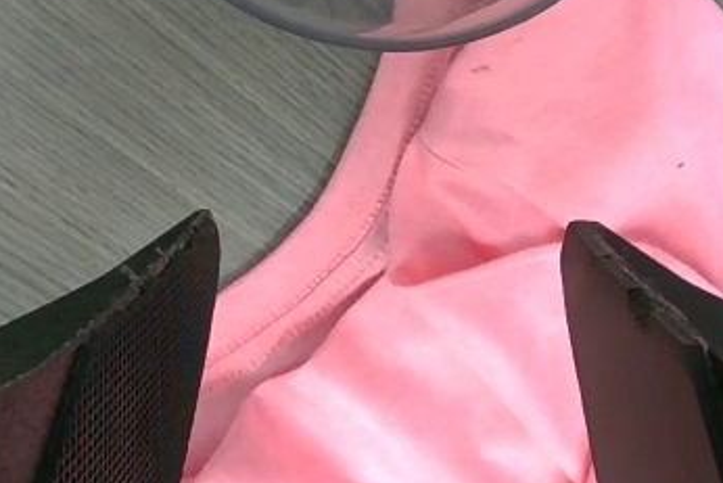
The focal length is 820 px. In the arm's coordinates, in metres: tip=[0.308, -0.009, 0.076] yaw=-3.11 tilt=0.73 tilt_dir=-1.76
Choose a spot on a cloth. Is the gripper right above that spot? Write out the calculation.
Cloth: pixel (387, 481)
Going straight down, the gripper lands at: (352, 172)
Offset right in the picture ≈ 0.006 m
Offset up in the picture ≈ -0.082 m
Picture right, in the arm's axes = (cos(yaw), sin(yaw)) = (cos(-3.11), sin(-3.11)) = (-1.000, -0.032)
Picture up, in the arm's axes = (-sin(yaw), cos(yaw)) = (0.032, -1.000)
Move = offset right × picture right + offset up × picture up = 0.006 × (-1.000, -0.032) + (-0.082) × (0.032, -1.000) = (-0.009, 0.082) m
Goal = tip + move = (0.308, -0.009) + (-0.009, 0.082) = (0.299, 0.073) m
Distance to move = √((-0.009)² + 0.082²) = 0.082 m
Lined up (within 0.02 m)? 0.082 ≥ 0.02, so no
